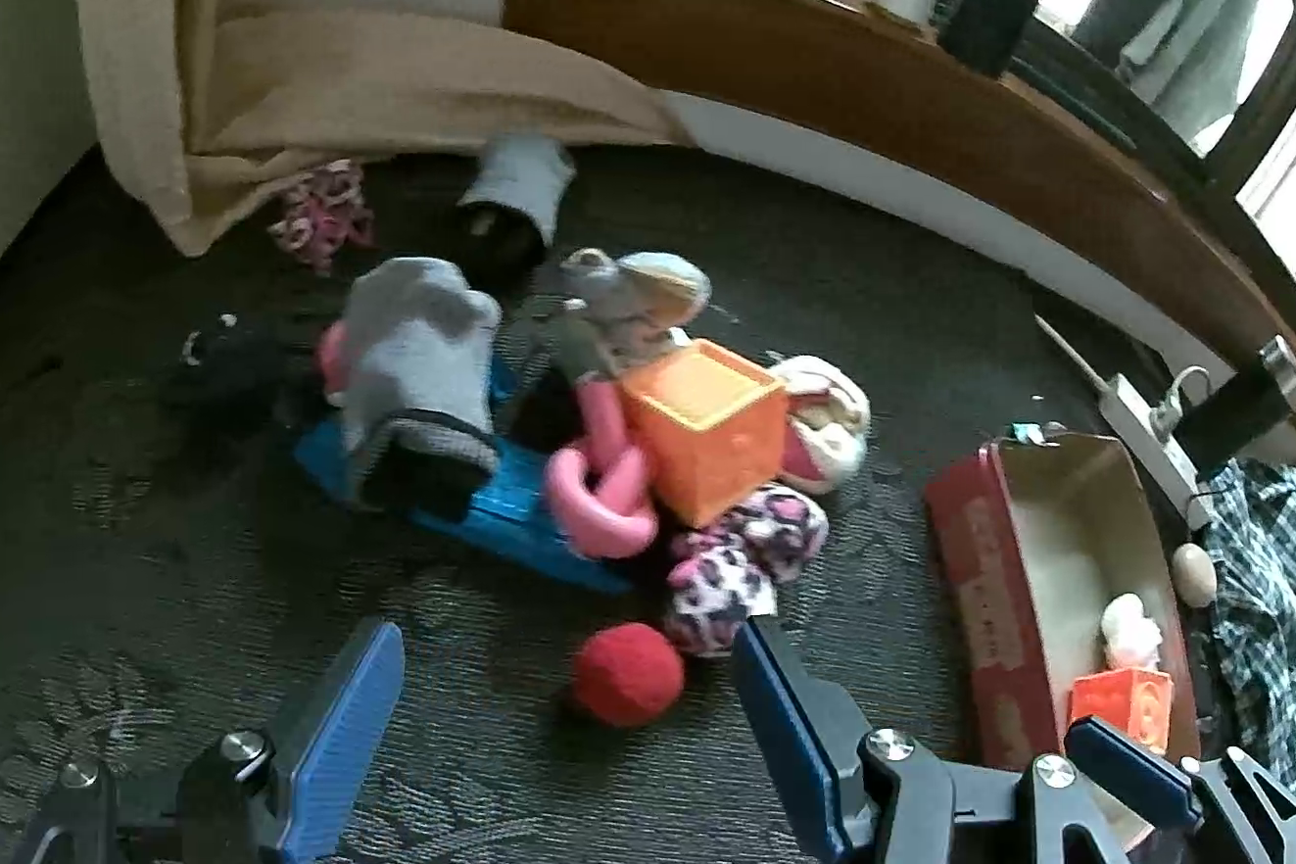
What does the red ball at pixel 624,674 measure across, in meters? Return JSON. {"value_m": 0.041}
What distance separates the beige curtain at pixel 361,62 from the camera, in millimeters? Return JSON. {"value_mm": 319}
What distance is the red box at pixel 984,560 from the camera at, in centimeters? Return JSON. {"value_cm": 25.3}
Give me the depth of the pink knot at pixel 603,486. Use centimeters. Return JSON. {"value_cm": 23.7}
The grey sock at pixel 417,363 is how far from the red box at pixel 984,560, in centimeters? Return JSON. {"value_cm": 28.4}
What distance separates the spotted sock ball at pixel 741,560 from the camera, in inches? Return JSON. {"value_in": 9.1}
